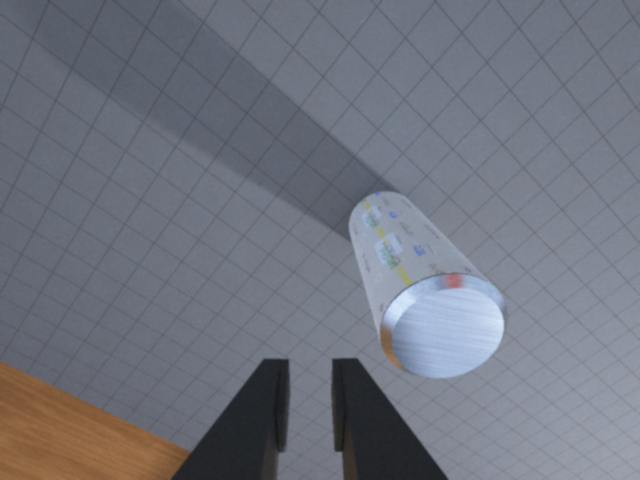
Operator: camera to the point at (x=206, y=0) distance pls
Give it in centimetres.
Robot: Somewhere near 19.5 centimetres.
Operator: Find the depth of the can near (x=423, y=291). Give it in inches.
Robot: The can near (x=423, y=291) sits about 4.8 inches away.
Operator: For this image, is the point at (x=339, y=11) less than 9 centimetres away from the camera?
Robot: no
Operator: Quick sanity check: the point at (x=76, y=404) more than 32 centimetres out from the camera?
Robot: yes
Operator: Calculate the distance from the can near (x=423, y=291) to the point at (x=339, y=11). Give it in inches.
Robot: About 7.1 inches apart.
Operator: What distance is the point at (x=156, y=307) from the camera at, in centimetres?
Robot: Maybe 28.0 centimetres.
